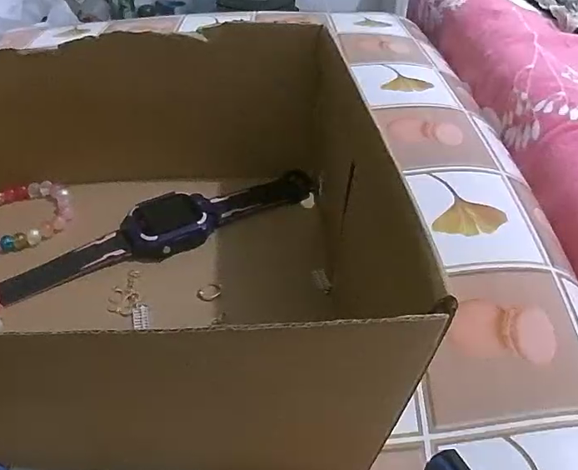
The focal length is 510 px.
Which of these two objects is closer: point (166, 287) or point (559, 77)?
point (166, 287)

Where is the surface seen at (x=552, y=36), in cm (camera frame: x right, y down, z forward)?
(35.9, -27.7, 59.1)

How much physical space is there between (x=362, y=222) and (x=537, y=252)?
0.145 metres

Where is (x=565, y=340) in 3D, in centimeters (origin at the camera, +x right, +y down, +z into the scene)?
(14.9, 4.9, 24.2)

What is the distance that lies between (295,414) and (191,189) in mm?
215

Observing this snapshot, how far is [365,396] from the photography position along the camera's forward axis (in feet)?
0.496

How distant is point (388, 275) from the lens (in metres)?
0.180

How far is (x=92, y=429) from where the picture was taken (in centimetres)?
15.8

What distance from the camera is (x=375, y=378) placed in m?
0.143

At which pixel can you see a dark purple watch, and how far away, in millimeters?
(151, 242), 283 millimeters

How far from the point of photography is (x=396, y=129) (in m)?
0.406

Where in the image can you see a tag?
(140, 320)

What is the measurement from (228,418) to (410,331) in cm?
6.7

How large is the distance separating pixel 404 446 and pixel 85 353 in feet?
0.500

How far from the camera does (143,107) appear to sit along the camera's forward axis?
312 mm

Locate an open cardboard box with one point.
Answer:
[68,402]

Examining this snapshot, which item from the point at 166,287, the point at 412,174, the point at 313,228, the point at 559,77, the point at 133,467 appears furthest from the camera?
the point at 559,77

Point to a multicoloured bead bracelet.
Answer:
(7, 221)

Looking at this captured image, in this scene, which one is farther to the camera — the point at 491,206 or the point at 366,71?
the point at 366,71

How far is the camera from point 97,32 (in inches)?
23.78

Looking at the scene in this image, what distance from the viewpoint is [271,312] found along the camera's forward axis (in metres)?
0.267
